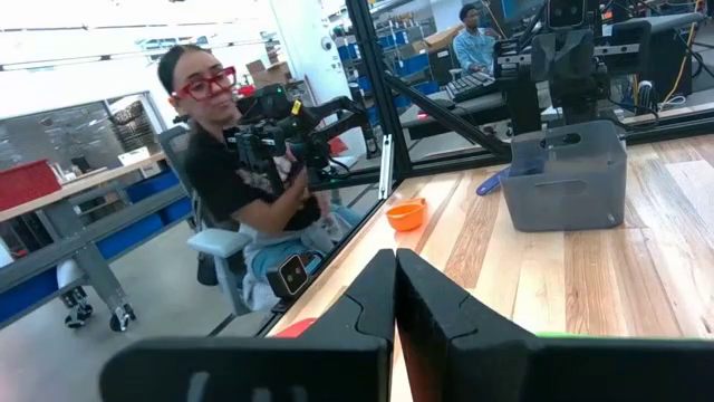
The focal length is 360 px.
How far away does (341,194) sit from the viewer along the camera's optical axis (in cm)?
90.4

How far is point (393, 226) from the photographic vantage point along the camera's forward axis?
58.4cm

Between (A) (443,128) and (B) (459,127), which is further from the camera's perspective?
(A) (443,128)

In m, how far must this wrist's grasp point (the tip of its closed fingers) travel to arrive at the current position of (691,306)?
0.323

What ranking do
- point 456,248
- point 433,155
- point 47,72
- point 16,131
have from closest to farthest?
1. point 456,248
2. point 433,155
3. point 16,131
4. point 47,72

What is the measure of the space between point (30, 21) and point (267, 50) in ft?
7.155

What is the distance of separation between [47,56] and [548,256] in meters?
4.584

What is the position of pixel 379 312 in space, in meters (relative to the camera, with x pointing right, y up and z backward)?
(0.003, -0.021, -0.067)

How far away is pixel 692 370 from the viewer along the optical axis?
34mm

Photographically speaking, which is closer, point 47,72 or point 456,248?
point 456,248

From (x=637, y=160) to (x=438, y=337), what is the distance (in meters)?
0.662

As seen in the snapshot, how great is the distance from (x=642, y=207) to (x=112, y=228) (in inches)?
117.32

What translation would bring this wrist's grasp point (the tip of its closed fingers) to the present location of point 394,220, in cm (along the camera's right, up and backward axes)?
(4.1, -1.3, -46.5)

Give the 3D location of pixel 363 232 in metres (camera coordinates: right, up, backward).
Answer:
(0.002, -0.056, -0.630)

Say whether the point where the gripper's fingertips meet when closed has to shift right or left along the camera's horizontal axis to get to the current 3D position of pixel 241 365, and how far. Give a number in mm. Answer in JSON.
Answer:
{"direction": "left", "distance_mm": 22}

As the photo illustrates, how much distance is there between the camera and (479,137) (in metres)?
0.732

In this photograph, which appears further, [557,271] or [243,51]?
[243,51]

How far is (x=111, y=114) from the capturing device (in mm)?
3562

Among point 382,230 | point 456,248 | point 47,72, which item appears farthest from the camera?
point 47,72

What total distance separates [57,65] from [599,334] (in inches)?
182.52

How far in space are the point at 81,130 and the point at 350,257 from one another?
3951 millimetres

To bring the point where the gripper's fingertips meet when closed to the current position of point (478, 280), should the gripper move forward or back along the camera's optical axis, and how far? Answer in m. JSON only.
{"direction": "forward", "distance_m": 0.300}

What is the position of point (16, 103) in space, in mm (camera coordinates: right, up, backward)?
(-3100, 869, -3213)

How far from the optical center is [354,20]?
2.432 feet

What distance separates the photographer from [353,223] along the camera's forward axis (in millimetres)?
706

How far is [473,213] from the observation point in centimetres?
57.0

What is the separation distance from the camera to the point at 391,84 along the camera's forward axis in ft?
2.570
